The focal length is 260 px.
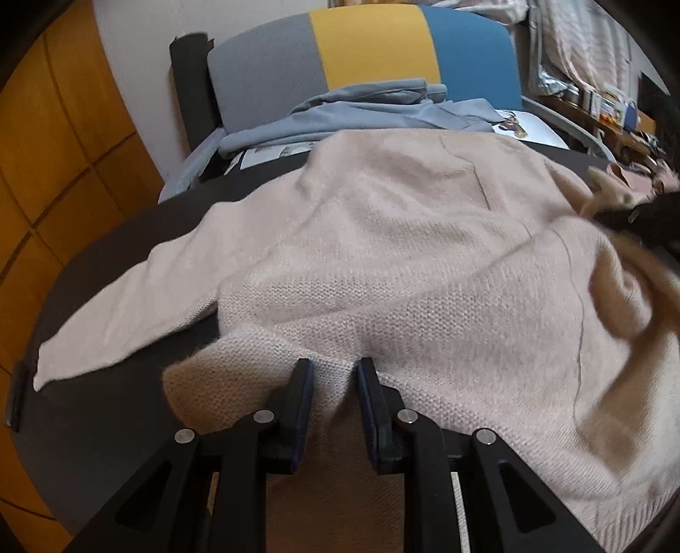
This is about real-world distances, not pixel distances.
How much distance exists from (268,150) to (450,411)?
680 millimetres

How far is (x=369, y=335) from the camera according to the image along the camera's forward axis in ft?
0.376

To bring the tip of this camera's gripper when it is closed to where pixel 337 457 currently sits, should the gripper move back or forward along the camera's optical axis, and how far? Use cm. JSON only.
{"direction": "back", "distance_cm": 2.3}

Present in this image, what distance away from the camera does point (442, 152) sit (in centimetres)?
22.2

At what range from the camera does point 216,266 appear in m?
0.210

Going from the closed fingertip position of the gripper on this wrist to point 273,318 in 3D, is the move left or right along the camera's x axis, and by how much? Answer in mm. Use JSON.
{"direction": "left", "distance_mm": 34}

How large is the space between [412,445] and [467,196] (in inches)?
7.96

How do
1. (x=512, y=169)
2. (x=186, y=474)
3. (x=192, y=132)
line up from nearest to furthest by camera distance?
(x=186, y=474) → (x=512, y=169) → (x=192, y=132)

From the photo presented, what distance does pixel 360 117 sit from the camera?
550mm

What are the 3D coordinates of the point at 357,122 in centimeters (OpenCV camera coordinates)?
(5.7, -43.2, 54.5)

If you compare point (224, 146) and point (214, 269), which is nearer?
point (214, 269)

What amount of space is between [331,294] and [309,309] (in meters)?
0.015

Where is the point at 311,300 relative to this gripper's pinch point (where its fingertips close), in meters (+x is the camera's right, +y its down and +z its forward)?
(-0.013, -0.032, 0.018)

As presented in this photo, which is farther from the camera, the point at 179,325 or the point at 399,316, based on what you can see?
the point at 179,325

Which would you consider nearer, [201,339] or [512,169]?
[201,339]

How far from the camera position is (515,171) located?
0.202m

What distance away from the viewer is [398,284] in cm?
14.7

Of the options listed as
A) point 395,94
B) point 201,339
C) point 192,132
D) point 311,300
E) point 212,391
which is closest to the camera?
point 212,391

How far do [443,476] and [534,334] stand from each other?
0.092m

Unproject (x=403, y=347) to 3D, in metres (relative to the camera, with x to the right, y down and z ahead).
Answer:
(0.030, 0.023, 0.112)

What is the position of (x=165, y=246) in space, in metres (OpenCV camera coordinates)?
(-0.196, -0.058, 0.253)

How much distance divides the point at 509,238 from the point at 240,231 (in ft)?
0.759

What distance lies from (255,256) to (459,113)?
2.312 ft

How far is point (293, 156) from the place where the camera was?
0.346 m

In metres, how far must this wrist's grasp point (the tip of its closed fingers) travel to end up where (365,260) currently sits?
0.072

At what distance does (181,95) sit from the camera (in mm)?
641

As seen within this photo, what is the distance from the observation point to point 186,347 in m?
0.172
